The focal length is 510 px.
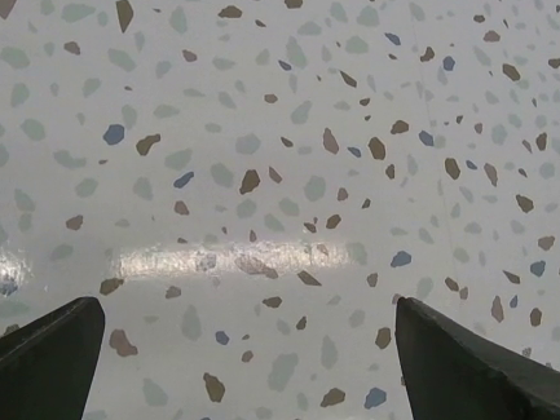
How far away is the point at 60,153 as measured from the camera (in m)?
0.315

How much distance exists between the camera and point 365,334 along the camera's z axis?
35.6cm

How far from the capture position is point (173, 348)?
309mm

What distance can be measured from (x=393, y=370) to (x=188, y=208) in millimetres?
184

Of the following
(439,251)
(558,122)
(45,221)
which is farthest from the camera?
(558,122)

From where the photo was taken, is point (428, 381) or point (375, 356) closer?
point (428, 381)

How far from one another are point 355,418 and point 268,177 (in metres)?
0.176

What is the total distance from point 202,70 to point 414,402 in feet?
0.963

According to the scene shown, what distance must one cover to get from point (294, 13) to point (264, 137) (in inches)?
4.43

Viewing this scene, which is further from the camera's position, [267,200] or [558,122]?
[558,122]

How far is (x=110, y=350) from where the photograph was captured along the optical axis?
29.6 centimetres

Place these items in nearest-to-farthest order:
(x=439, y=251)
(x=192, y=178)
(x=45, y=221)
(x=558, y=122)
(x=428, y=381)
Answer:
(x=428, y=381), (x=45, y=221), (x=192, y=178), (x=439, y=251), (x=558, y=122)

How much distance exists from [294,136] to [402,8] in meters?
0.171

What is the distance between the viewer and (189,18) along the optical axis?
1.218 ft

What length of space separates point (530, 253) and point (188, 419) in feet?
1.017

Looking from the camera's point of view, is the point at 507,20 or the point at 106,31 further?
the point at 507,20

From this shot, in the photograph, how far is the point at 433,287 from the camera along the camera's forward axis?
0.385m

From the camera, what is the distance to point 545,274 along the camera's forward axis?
1.399 ft

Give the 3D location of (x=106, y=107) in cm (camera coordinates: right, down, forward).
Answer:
(-11.5, -6.7, 33.3)

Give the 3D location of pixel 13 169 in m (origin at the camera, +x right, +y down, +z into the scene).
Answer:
(-0.162, -0.024, 0.303)

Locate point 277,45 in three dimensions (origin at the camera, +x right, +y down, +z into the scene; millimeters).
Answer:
(-2, -126, 391)

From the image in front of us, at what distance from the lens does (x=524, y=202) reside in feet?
1.440

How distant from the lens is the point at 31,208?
301 millimetres
